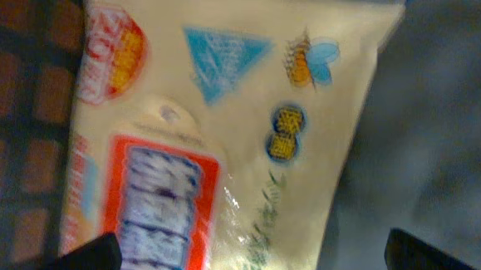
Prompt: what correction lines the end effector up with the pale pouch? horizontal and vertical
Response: Right 3mm; up 55mm.

